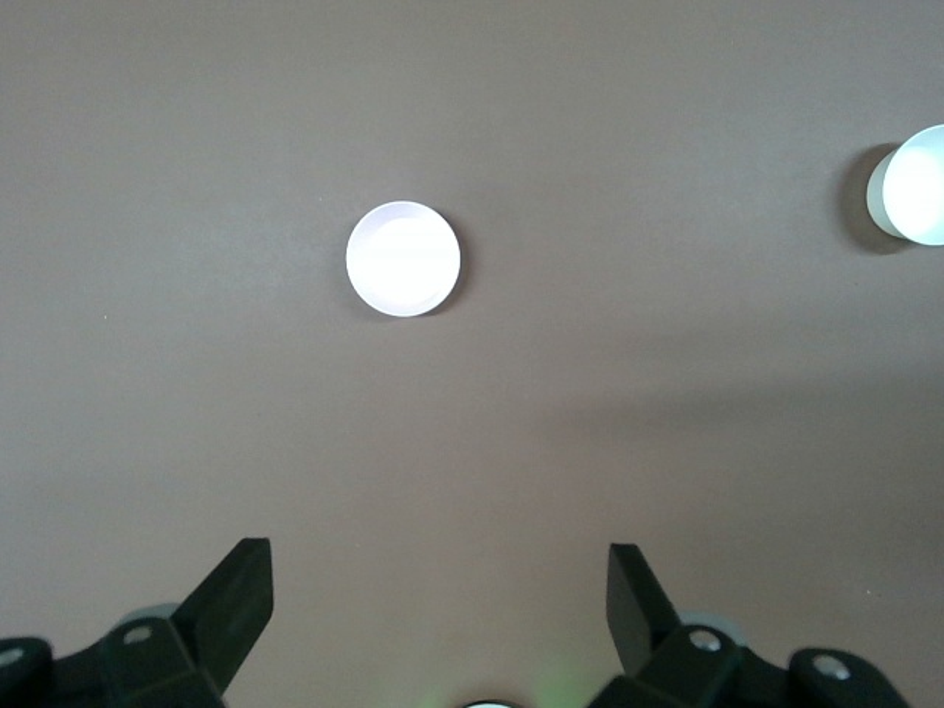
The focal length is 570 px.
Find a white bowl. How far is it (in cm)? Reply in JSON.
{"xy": [918, 186], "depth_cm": 60.6}
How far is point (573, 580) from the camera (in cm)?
67.8
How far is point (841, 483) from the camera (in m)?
0.66
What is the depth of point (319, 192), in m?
0.63
